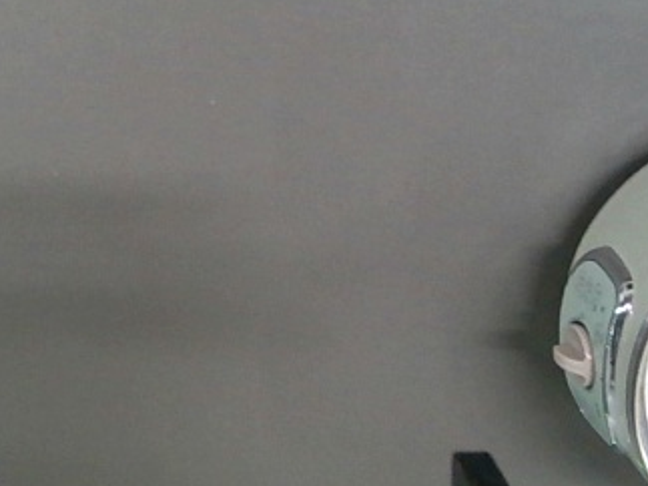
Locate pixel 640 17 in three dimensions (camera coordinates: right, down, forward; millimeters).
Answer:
(203, -146, 509)

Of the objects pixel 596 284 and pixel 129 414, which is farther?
pixel 129 414

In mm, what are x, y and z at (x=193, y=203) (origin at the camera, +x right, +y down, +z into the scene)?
(-94, -28, 548)

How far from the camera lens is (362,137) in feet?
1.748

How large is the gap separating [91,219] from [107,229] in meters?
0.014

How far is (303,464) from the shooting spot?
617 millimetres

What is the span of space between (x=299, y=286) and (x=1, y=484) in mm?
303

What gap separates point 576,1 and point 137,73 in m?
0.292

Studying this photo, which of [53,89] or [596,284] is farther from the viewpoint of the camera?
[53,89]

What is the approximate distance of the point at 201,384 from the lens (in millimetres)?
594

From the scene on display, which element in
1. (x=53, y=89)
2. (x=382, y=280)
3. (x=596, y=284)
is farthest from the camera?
(x=382, y=280)

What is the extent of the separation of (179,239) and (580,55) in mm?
300

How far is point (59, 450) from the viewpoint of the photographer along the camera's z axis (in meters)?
0.613

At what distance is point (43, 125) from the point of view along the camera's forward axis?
1.733 ft

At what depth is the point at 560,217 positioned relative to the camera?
553 millimetres

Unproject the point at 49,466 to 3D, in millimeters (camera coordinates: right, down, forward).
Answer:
(-223, 181, 618)

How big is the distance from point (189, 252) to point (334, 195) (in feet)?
0.368

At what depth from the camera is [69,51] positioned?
0.512 metres

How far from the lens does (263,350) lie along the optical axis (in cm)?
58.5

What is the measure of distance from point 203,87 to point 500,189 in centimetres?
21.6

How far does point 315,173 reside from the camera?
541 mm

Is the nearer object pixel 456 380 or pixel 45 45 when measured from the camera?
pixel 45 45

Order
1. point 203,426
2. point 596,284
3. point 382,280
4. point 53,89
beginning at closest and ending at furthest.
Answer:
1. point 596,284
2. point 53,89
3. point 382,280
4. point 203,426
